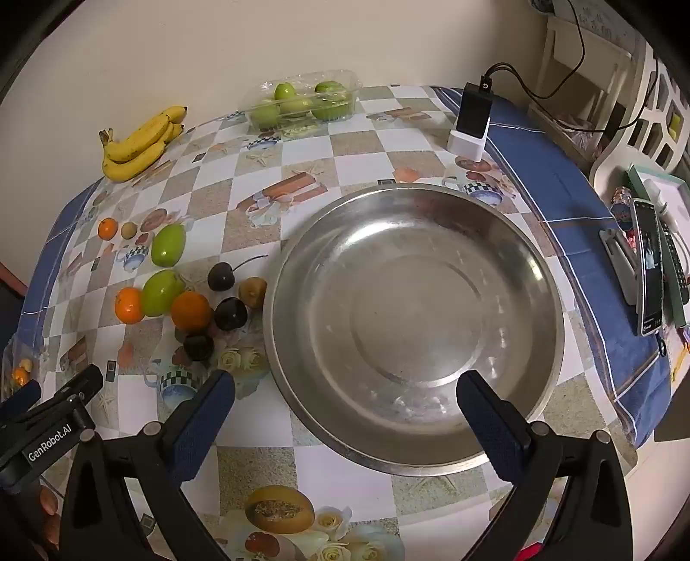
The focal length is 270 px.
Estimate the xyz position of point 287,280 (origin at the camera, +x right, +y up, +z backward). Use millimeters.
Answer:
(-43, 13, -200)

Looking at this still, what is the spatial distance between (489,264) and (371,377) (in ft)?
0.48

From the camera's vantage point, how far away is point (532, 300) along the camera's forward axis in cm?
18.6

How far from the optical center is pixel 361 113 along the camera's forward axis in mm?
352

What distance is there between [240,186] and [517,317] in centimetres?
33.5

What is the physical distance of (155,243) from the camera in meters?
0.23

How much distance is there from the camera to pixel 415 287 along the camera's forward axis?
21.6cm

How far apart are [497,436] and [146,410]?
10.73 inches

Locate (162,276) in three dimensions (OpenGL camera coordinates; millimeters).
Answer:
(-174, 19, -211)

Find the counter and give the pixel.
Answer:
[345, 143]

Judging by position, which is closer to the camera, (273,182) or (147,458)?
(147,458)

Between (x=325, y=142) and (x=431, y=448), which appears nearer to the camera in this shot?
(x=431, y=448)

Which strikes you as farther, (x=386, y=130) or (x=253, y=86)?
(x=253, y=86)

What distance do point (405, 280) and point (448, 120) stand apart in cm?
31.6

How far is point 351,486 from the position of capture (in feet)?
0.49

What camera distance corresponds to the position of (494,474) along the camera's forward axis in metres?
0.14

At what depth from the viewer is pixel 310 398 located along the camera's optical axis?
164mm

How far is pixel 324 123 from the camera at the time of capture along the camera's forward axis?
0.34 metres
